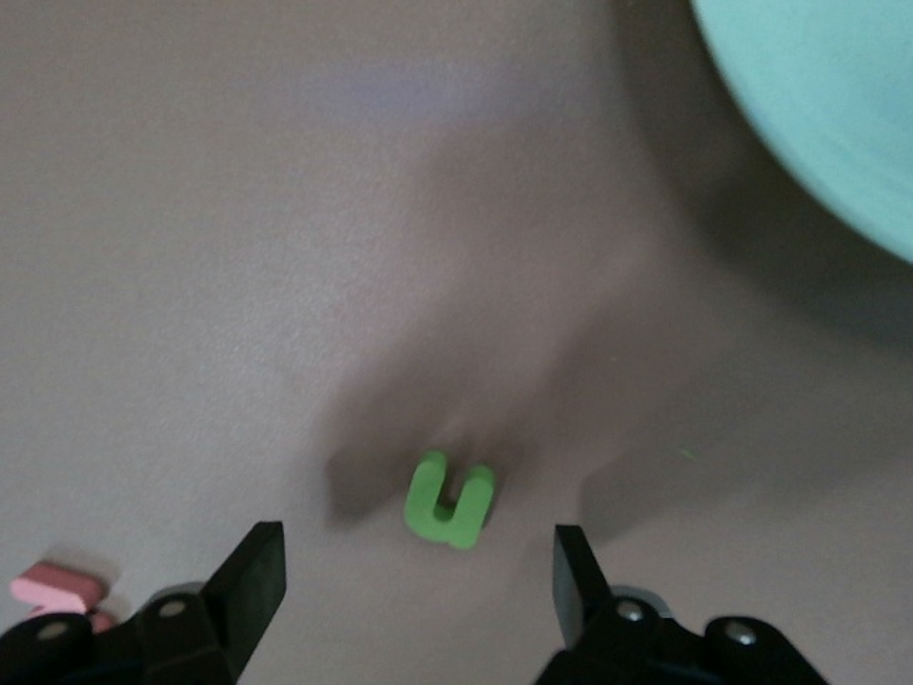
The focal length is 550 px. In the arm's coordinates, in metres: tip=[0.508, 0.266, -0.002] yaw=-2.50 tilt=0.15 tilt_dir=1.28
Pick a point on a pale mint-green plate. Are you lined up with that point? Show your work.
Pale mint-green plate: pixel (816, 70)
Where the gripper would land: (427, 533)
Error right in the picture: about 0.092 m
Error up in the picture: about 0.125 m
Picture right, in the arm's axes = (cos(yaw), sin(yaw)) = (cos(-2.50), sin(-2.50)) = (-0.801, -0.598)
Picture up, in the arm's axes = (-sin(yaw), cos(yaw)) = (0.598, -0.801)
Move = error right * picture right + error up * picture up = 0.092 * (-0.801, -0.598) + 0.125 * (0.598, -0.801) = (0.001, -0.155) m
New position = tip + move = (0.508, 0.266) + (0.001, -0.155) = (0.509, 0.111) m
Distance to move = sqrt(0.001^2 + (-0.155)^2) = 0.155 m
Lined up (within 0.02 m)? 0.155 >= 0.02, so no
